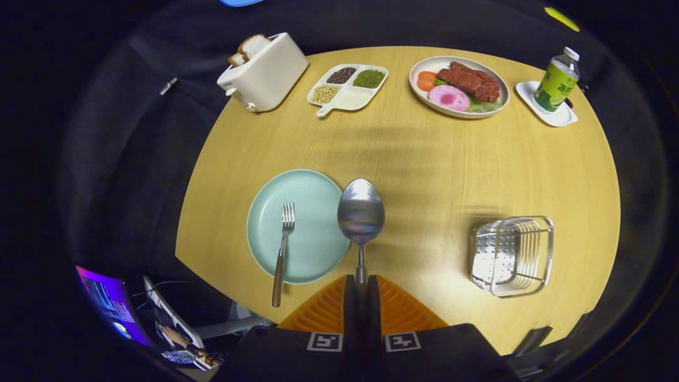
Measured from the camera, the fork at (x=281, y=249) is 32.0 centimeters away.
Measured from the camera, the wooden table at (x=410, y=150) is 32.3 centimeters away.
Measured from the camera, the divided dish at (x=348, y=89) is 40.6 centimeters away.
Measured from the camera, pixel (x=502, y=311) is 18.6 centimeters away.
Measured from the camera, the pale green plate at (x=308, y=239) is 33.0 centimeters away.
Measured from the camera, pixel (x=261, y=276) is 34.7 centimeters away.
